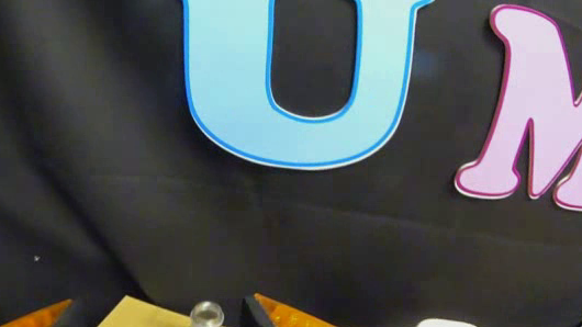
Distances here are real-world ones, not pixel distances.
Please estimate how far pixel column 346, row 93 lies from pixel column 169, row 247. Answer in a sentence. The direct distance between pixel column 346, row 93 and pixel column 169, row 247 works out to 14.0 in.
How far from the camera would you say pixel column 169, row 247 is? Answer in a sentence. Seen from the camera, pixel column 169, row 247 lies at a depth of 19.6 in.
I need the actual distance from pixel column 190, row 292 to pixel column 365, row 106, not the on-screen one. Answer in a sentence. The estimated distance from pixel column 365, row 106 to pixel column 190, row 292 is 16.4 in.
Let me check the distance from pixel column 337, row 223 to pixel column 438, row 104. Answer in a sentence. The segment joining pixel column 337, row 223 and pixel column 438, row 104 has a length of 8.7 in.
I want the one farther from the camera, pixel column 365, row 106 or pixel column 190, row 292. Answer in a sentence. In terms of distance to the camera, between pixel column 365, row 106 and pixel column 190, row 292 the larger belongs to pixel column 190, row 292.
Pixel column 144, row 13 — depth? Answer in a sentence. In this image, the depth of pixel column 144, row 13 is roughly 14.9 in.
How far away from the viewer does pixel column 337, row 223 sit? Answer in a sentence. Along the camera's viewing axis, pixel column 337, row 223 is 18.9 in out.
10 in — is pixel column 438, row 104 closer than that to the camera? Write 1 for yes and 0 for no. 0
